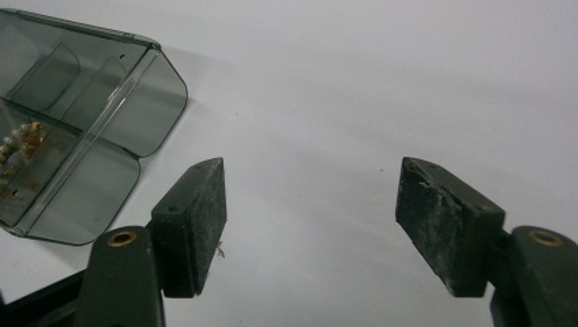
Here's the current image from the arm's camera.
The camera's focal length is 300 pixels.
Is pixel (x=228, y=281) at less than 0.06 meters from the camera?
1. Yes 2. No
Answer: 2
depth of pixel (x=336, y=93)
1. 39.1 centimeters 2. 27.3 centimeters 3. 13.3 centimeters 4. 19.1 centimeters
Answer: 4
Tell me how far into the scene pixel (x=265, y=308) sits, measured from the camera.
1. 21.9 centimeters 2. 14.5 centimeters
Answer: 2
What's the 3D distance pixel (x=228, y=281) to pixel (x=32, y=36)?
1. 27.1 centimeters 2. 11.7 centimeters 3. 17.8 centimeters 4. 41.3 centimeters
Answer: 1
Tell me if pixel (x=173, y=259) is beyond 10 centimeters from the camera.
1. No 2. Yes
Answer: 1
